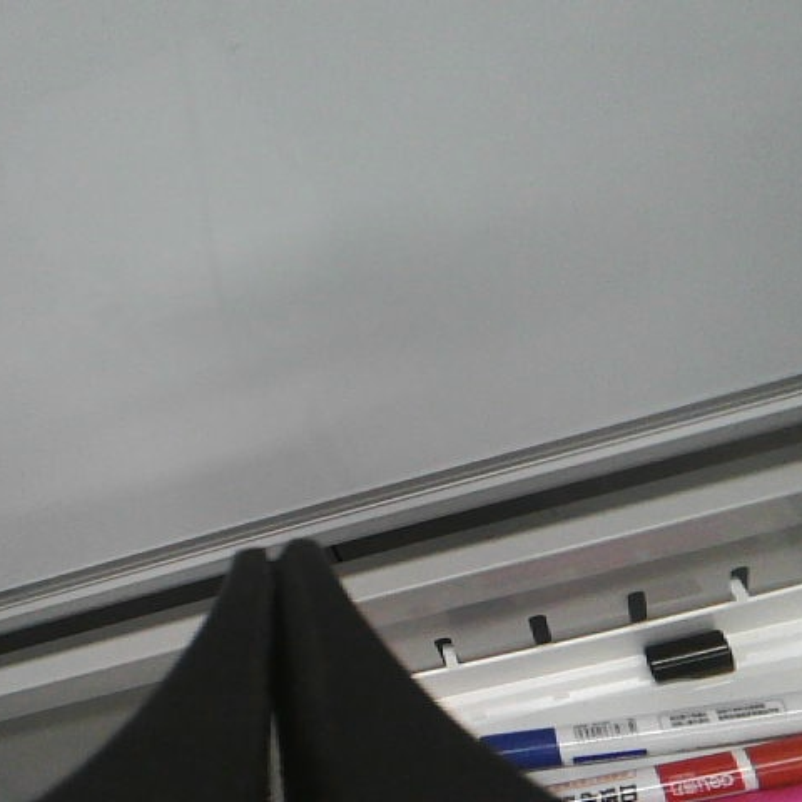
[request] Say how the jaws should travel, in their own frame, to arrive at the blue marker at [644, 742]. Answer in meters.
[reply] 0.139 right, 0.166 down, 0.144 forward
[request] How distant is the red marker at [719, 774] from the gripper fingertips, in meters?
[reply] 0.261
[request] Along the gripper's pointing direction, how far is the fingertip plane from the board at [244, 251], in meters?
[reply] 0.133
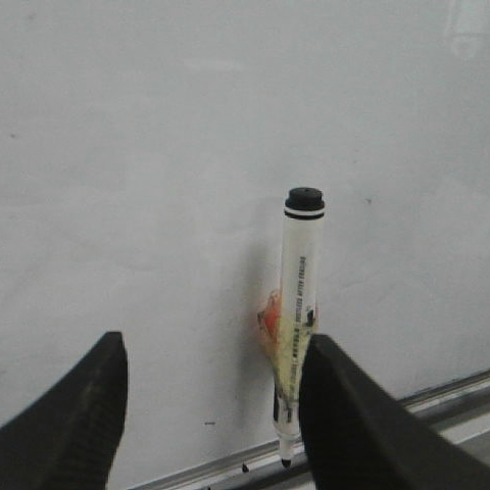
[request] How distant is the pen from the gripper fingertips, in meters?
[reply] 0.087
